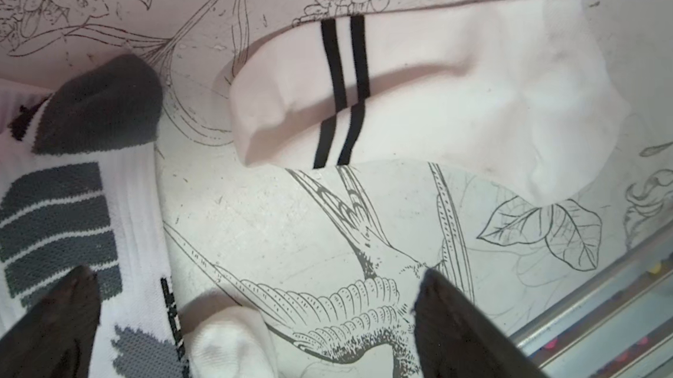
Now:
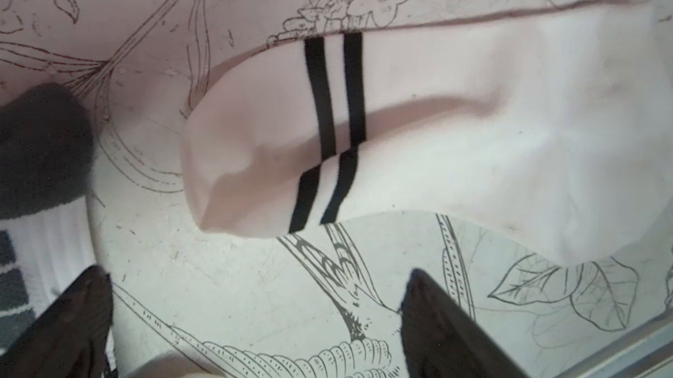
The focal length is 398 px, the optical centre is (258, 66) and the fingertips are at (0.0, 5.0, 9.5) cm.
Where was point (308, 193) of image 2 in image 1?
[327, 137]
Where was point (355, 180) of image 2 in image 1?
[363, 128]
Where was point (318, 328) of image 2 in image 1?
[336, 267]
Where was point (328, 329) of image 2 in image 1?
[345, 268]
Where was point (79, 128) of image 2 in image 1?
[154, 84]
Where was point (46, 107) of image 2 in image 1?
[129, 67]
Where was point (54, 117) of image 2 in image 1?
[135, 75]
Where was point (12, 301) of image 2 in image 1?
[98, 222]
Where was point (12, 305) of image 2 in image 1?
[98, 226]
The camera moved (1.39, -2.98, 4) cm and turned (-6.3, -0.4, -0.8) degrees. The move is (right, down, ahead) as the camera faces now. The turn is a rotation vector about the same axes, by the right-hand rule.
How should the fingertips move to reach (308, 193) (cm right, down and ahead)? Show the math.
In image 1: (327, 137)
Lens distortion: small
Corrected for the turn = (327, 137) rotated by (6.3, 0.4, 0.8) degrees = (328, 94)
Disparity in y = 94 − 193 = -99 px
Pixels from centre = 94 − 66 = 28 px
Depth = (focal length × move down − pixels from centre × move ahead) / disparity = (398 × (-2.98) − 28 × 4) / (-99) = (-1186.04 − 112) / (-99) = -1298.04 / (-99) = 13.1 cm
Right of the camera ≈ 1.7 cm
Down from the camera ≈ 3.9 cm
Offset = (right, down, depth) − fingertips = (1.7, 3.9, 13.1) − (0.0, 5.0, 9.5) = (1.7, -1.1, 3.6) cm
Between the fingers? no
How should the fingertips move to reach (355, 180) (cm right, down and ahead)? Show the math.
In image 1: (363, 128)
Lens distortion: small
Corrected for the turn = (363, 128) rotated by (6.3, 0.4, 0.8) degrees = (364, 85)
Disparity in y = 85 − 180 = -95 px
Pixels from centre = 85 − 66 = 19 px
Depth = (focal length × move down − pixels from centre × move ahead) / disparity = (398 × (-2.98) − 19 × 4) / (-95) = (-1186.04 − 76) / (-95) = -1262.04 / (-95) = 13.3 cm
Right of the camera ≈ 3.3 cm
Down from the camera ≈ 3.6 cm
Offset = (right, down, depth) − fingertips = (3.3, 3.6, 13.3) − (0.0, 5.0, 9.5) = (3.3, -1.4, 3.8) cm
Between the fingers? no
